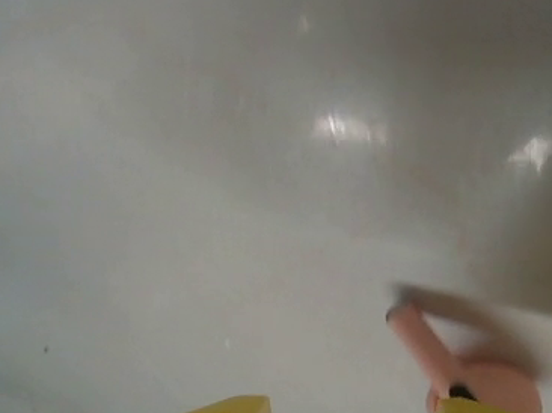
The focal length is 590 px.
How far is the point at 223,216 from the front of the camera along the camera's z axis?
0.391 feet

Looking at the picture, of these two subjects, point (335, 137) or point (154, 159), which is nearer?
point (335, 137)

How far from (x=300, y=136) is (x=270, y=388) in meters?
0.080

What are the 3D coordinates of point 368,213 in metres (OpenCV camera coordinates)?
(0.016, 0.001, 0.100)

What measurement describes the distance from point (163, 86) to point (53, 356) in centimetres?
13.7

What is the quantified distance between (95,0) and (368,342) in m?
0.082

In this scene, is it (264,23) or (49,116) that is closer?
(264,23)

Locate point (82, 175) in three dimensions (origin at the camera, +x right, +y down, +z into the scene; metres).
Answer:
(-0.042, -0.007, 0.134)

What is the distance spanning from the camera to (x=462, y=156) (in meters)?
0.084

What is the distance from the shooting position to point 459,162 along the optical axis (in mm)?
85

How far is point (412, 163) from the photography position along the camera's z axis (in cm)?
8.9

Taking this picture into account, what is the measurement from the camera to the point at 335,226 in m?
0.106

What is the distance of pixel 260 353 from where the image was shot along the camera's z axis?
5.68 inches

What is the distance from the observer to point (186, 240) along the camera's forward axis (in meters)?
0.130

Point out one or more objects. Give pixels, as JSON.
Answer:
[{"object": "earbud", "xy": [481, 389]}]

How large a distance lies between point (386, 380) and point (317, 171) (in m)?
0.054

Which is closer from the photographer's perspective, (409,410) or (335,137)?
(335,137)

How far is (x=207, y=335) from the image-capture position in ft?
0.495
